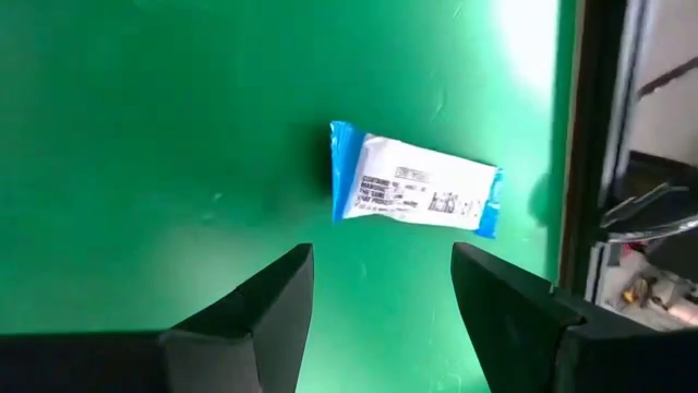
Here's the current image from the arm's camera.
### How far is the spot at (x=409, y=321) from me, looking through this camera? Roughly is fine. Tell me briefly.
7 in from the camera.

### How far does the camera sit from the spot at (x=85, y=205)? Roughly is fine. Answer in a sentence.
The camera is 4 in from the spot at (x=85, y=205).

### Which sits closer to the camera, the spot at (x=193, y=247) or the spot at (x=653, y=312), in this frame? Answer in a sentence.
The spot at (x=193, y=247) is closer.

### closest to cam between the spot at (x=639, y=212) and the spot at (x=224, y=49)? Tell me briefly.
the spot at (x=224, y=49)

